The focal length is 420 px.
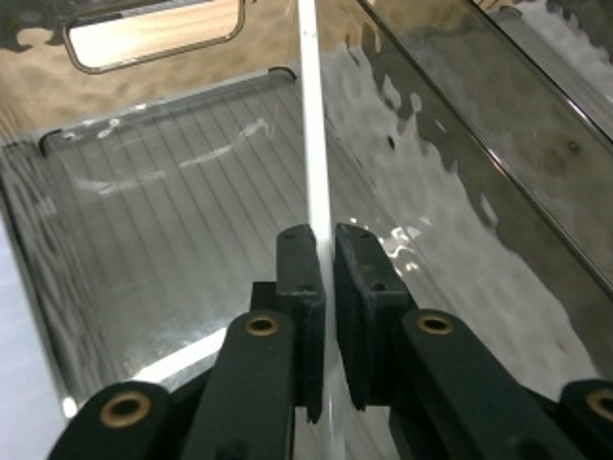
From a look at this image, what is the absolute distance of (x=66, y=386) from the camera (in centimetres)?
9.3

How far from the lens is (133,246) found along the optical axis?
0.188 m

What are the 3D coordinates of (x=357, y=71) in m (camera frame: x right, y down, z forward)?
(0.024, -0.076, 0.201)

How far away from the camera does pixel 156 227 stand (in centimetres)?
19.4

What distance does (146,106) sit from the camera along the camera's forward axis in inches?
8.89

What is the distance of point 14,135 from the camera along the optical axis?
0.520ft

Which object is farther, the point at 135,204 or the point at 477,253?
the point at 135,204

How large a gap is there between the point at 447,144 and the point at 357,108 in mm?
60

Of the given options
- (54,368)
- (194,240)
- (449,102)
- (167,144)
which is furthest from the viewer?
(167,144)

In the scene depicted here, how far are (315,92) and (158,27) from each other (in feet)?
0.412

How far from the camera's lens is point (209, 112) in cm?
23.1

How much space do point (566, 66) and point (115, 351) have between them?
1.136 feet

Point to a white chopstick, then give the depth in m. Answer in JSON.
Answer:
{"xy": [317, 163], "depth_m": 0.106}

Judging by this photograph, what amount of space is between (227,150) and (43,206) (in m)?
0.094

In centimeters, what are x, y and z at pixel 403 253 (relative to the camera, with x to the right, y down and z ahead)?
(4.8, 1.2, 21.0)

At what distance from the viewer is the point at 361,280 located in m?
0.079

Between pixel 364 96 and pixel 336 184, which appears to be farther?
pixel 336 184

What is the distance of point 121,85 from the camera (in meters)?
0.210
